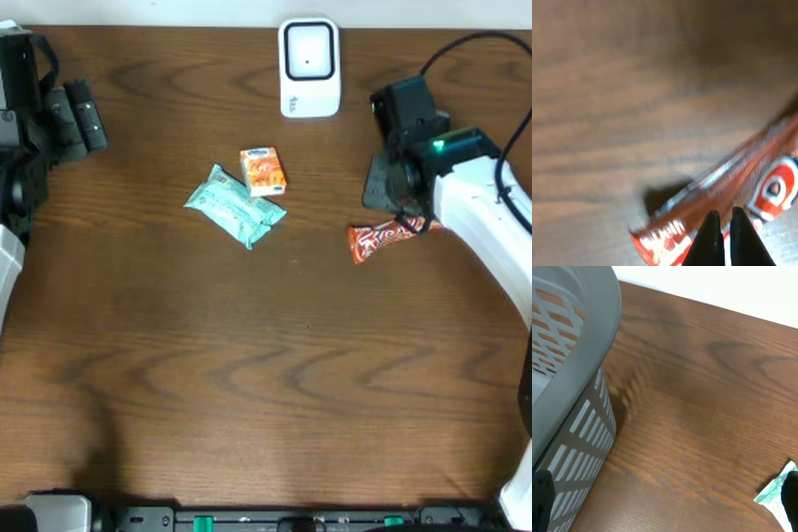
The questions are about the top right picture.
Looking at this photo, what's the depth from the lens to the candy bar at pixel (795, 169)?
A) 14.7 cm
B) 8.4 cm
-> A
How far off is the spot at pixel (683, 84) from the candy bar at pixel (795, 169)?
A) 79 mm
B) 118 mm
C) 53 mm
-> A
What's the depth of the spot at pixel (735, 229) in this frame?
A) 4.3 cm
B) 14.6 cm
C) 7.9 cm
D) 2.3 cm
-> C
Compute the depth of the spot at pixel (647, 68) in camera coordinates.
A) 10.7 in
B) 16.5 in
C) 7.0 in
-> C
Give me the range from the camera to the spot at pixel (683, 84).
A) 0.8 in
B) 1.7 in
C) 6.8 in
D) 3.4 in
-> C
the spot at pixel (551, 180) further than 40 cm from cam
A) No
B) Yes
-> A
